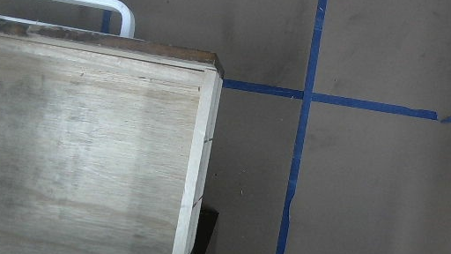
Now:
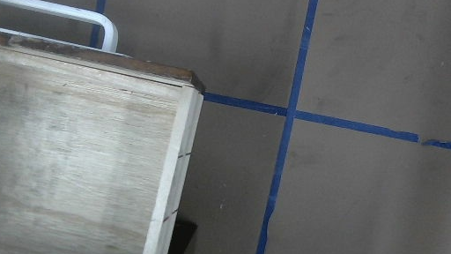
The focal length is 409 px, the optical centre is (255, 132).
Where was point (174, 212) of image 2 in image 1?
[200, 198]
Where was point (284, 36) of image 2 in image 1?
[297, 18]
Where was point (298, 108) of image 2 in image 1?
[314, 91]
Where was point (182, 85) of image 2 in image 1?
[204, 69]
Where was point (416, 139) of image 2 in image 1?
[435, 117]
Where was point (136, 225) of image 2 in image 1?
[163, 213]
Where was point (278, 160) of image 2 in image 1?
[297, 143]
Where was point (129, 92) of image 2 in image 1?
[147, 79]
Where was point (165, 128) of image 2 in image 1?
[186, 114]
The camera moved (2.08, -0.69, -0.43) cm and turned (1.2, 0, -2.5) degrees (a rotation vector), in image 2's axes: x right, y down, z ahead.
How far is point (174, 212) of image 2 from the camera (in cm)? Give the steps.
In image 1: (200, 198)
Lens distortion: small
Corrected for the turn = (200, 198) rotated by (-1.2, 0, 2.5) degrees = (197, 204)
Disparity in x = 197 - 174 = 23 px
Pixels from centre = 197 - 255 = -58 px
Depth = (focal length * move right - pixels from centre * move ahead) / disparity = (409 * 2.08 - (-58) * (-0.43)) / 23 = (850.72 - 24.94) / 23 = 825.78 / 23 = 35.9 cm
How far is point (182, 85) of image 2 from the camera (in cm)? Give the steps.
In image 1: (204, 69)
Lens distortion: small
Corrected for the turn = (204, 69) rotated by (-1.2, 0, 2.5) degrees = (207, 76)
Disparity in x = 207 - 182 = 25 px
Pixels from centre = 207 - 255 = -48 px
Depth = (focal length * move right - pixels from centre * move ahead) / disparity = (409 * 2.08 - (-48) * (-0.43)) / 25 = (850.72 - 20.64) / 25 = 830.08 / 25 = 33.2 cm
